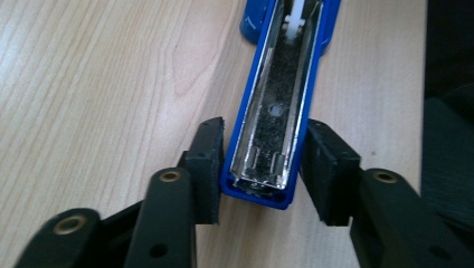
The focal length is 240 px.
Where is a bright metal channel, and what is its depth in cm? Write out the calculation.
Location: (264, 155)
Edges: (253, 89), (303, 102)
Size in pixels = √((303 − 253)² + (102 − 89)²) = 52 px
True size ≈ 1.8 cm
Depth = focal length × true size / size in pixels = 240 × 1.8 / 52 = 8.3 cm
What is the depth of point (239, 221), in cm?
11.1
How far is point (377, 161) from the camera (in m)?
0.122
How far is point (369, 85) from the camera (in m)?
0.133
